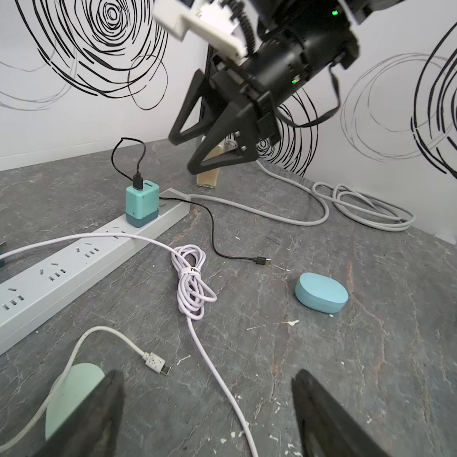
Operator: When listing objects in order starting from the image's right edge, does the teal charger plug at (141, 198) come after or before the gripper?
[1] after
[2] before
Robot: [1]
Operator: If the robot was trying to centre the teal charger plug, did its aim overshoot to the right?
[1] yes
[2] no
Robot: [1]
